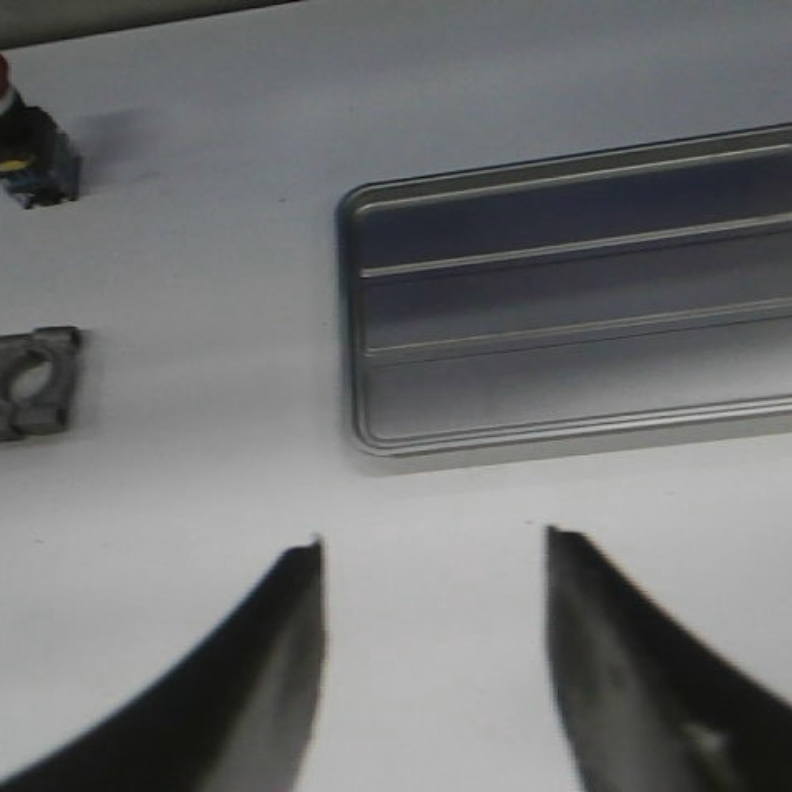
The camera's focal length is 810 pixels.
When the grey clamp block at pixel (4, 419) is moved to the silver tray at pixel (682, 281), does it go right or left in the photo? Answer: right
Is the silver tray at pixel (682, 281) down or up from the grey clamp block at pixel (4, 419) as it appears in the image? Answer: up
